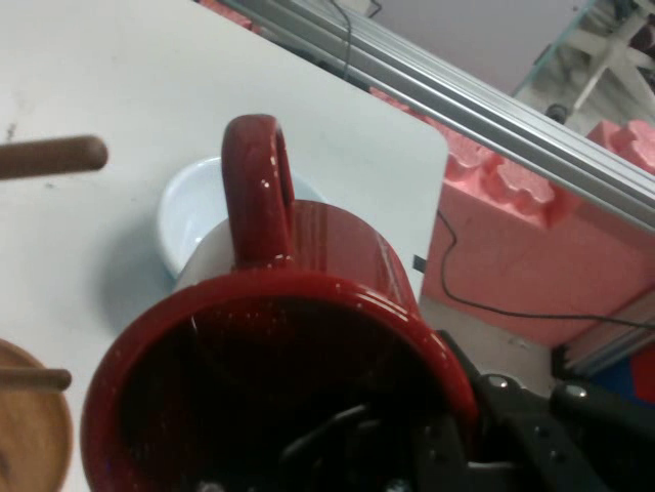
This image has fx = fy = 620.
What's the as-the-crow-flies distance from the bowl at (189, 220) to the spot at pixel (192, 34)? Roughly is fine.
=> 27 cm.
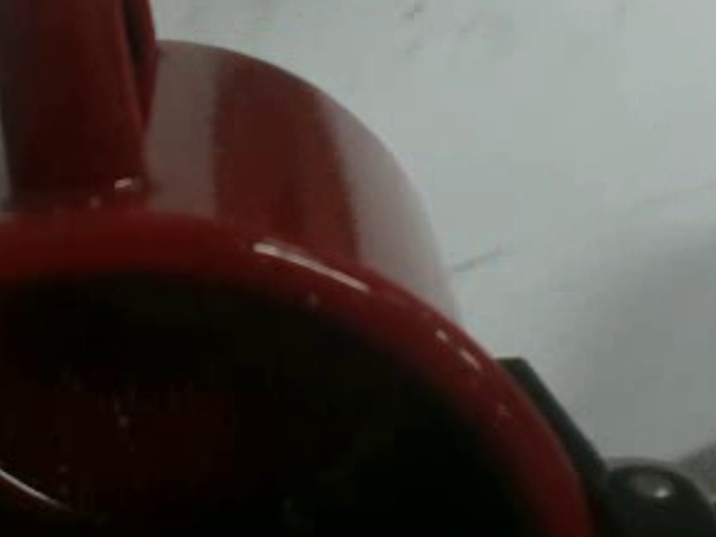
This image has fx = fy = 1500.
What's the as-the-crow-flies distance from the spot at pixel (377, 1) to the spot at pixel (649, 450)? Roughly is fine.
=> 14 cm.
